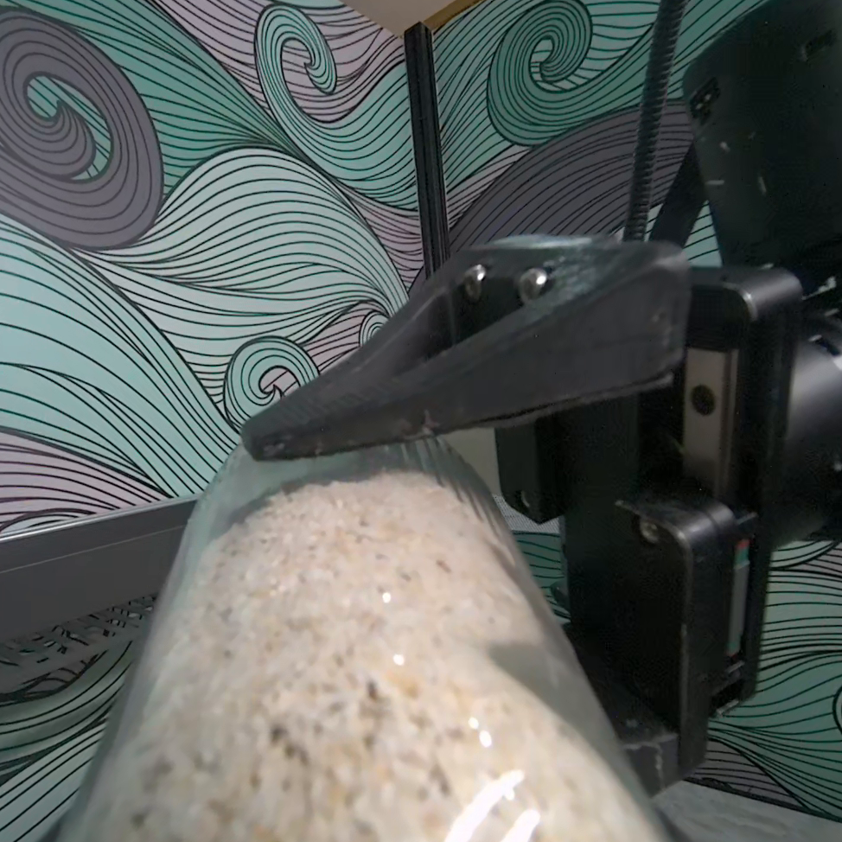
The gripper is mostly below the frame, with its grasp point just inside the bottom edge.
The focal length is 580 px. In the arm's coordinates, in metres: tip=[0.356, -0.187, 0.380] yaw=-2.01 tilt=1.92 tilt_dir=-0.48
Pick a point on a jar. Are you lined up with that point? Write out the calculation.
Jar: at (341, 729)
Spot straight below the gripper: (353, 823)
Gap right in the picture: about 0.003 m
Gap up in the picture: about -0.028 m (as if seen from straight overhead; perspective puts the point's pixel above the landing spot)
Picture right, in the arm's axes = (cos(yaw), sin(yaw)) = (cos(-2.01), sin(-2.01)) = (-0.425, -0.905)
Picture up, in the arm's axes = (-sin(yaw), cos(yaw)) = (0.905, -0.425)
Move = gap right * picture right + gap up * picture up = 0.003 * (-0.425, -0.905) + (-0.028) * (0.905, -0.425) = (-0.027, 0.009) m
Target = tip + move = (0.356, -0.187) + (-0.027, 0.009) = (0.329, -0.178) m
Distance to move = sqrt((-0.027)^2 + 0.009^2) = 0.028 m
Lined up (within 0.02 m)? 0.028 >= 0.02, so no
